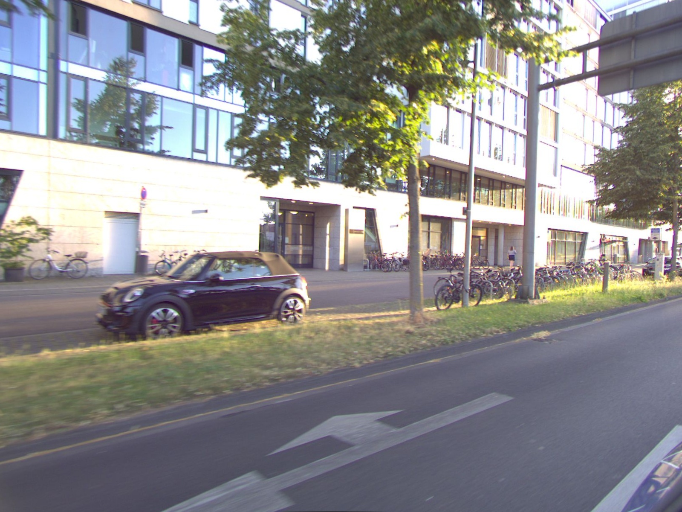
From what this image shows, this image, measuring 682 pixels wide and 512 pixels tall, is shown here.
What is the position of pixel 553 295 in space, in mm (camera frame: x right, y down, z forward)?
(6586, 1161, 13263)

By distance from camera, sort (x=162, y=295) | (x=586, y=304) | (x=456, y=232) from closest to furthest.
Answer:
(x=162, y=295), (x=586, y=304), (x=456, y=232)

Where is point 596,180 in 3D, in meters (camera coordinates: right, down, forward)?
(14.37, -4.09, 24.03)

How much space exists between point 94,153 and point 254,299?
39.6 ft

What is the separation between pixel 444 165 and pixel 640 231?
44.3 metres

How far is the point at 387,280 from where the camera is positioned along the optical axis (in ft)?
62.2

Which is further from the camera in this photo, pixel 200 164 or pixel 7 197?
pixel 200 164

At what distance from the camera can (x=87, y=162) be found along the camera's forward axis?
1580 centimetres

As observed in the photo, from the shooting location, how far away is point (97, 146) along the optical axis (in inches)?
631

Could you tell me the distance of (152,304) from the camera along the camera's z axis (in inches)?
272

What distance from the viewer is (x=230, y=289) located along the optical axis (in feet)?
24.4

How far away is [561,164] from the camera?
37.0 m

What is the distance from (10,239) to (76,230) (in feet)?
7.77

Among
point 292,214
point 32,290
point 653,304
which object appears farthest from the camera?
point 292,214

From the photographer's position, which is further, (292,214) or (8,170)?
(292,214)

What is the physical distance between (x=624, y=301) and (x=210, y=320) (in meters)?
11.7

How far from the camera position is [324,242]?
82.5ft

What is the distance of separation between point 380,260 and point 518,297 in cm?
1340

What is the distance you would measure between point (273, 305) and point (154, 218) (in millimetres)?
11617

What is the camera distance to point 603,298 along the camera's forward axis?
12.8 metres

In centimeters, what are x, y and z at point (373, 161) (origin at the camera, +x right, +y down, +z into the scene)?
(74, -208, 968)

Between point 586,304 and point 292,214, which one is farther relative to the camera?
point 292,214

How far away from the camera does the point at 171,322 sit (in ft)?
22.7
